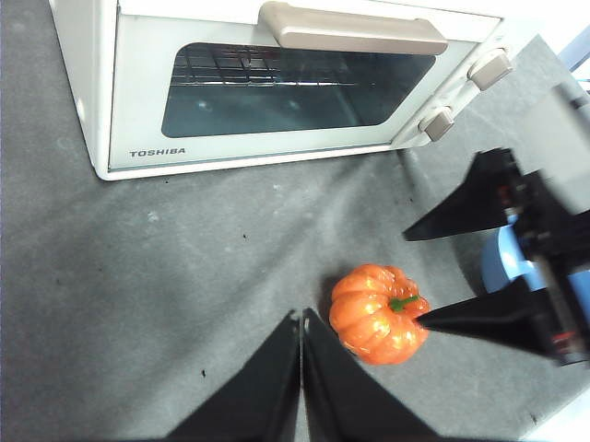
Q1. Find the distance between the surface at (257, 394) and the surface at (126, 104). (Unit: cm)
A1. 23.9

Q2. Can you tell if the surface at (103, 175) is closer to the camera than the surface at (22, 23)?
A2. yep

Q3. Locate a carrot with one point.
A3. not in view

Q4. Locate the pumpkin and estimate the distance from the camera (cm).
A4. (377, 313), 33.2 cm

